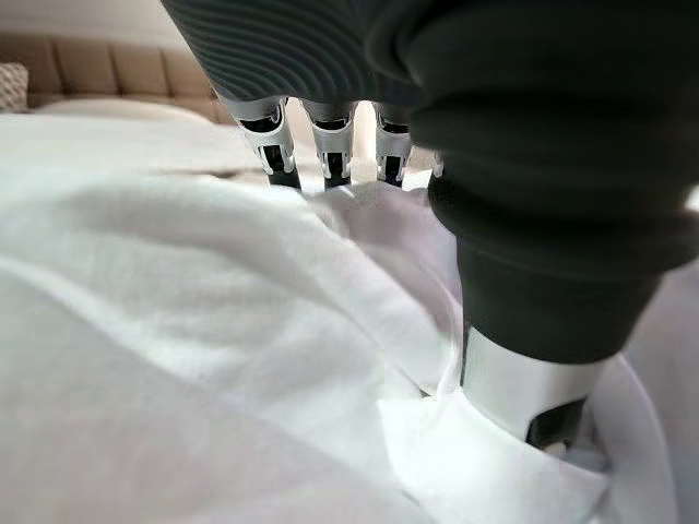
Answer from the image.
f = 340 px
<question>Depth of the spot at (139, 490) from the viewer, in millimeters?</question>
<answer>60 mm</answer>
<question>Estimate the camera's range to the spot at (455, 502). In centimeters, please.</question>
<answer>7.4 cm</answer>
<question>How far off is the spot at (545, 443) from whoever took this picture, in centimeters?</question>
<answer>7.1 cm</answer>
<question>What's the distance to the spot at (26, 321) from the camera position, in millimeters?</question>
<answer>82 mm</answer>
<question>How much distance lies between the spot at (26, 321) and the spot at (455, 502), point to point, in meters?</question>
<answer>0.110 m</answer>
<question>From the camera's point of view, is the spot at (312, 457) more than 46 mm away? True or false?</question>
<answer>true</answer>
